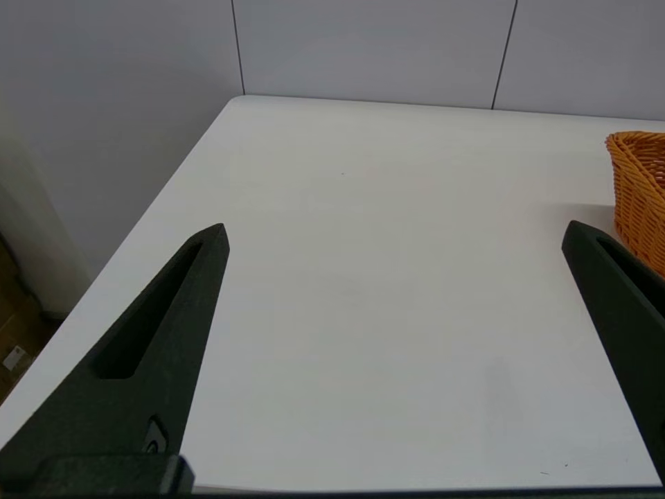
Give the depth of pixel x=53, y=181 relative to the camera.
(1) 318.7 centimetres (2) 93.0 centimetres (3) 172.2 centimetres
(2)
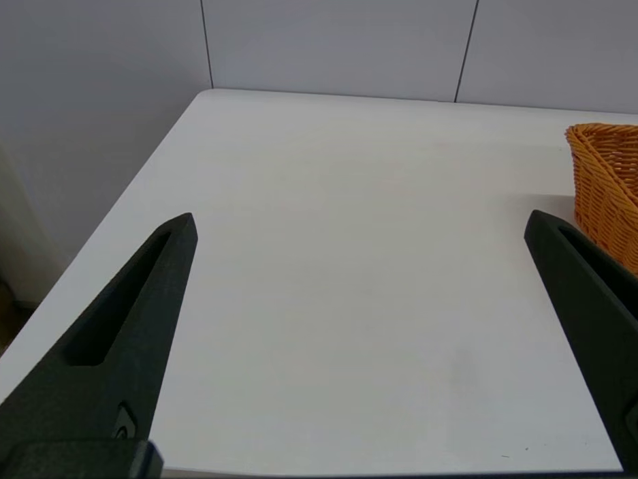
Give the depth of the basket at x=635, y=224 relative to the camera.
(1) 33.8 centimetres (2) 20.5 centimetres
(1)
